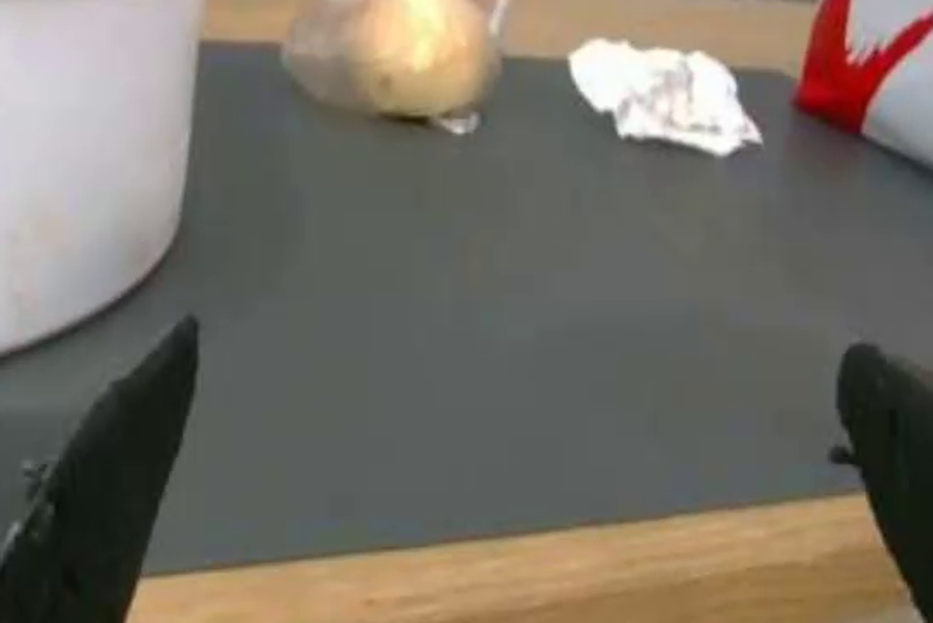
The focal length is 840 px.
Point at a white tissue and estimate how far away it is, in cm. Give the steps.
Position in the image: (661, 94)
Opposite edges: (573, 77), (744, 110)
Span in the image = √((744 - 573)² + (110 - 77)²) = 174 px
Physical span ≈ 10.5 cm
Distance = focal length · physical span / span in the image = 840 · 10.5 / 174 = 50.7 cm
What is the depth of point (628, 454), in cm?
24.4
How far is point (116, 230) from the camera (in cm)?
24.3
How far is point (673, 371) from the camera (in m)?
0.28
